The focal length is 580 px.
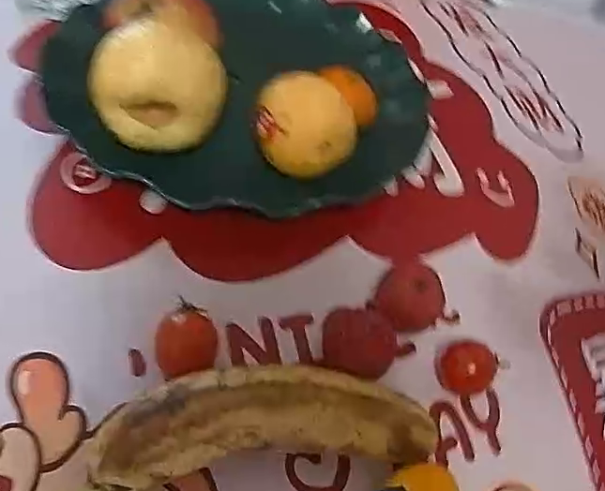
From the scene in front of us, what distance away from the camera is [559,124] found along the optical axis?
43.3cm

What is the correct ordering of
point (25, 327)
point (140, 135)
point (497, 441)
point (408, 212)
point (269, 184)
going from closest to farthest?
point (25, 327)
point (497, 441)
point (140, 135)
point (269, 184)
point (408, 212)

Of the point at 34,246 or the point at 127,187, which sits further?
the point at 127,187

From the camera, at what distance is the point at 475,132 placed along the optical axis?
1.285ft

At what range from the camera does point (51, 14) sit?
375 millimetres

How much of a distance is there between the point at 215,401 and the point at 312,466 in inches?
2.30

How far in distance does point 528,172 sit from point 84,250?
0.966ft

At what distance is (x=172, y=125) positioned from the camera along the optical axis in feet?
0.911

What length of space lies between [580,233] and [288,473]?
0.260 metres

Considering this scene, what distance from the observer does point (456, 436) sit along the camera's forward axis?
0.834 ft

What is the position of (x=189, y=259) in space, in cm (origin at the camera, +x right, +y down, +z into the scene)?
(-5.5, 0.6, 27.5)

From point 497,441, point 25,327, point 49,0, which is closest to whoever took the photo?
point 25,327

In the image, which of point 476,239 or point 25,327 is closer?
point 25,327

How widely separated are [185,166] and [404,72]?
0.553ft

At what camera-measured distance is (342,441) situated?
21.2 centimetres

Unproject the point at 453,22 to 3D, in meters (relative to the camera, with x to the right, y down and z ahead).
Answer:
(0.146, -0.202, 0.487)

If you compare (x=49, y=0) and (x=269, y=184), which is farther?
(x=49, y=0)

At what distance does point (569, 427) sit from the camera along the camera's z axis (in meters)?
0.273

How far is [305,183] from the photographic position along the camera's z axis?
1.002 feet

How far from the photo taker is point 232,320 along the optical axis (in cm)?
26.1

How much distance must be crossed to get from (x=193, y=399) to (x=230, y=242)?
103 mm

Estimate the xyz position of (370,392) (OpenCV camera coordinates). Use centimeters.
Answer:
(2.8, 5.6, 22.2)

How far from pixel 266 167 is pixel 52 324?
141 mm
